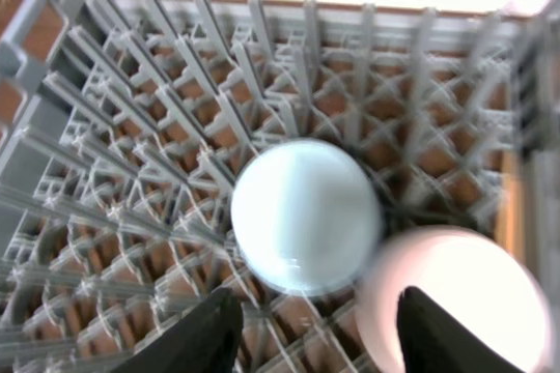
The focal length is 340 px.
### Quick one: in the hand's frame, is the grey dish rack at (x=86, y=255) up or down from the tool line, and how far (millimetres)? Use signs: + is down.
124

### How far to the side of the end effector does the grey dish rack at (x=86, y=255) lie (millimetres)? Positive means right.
-214

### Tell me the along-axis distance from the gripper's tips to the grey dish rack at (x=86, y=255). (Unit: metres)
0.183

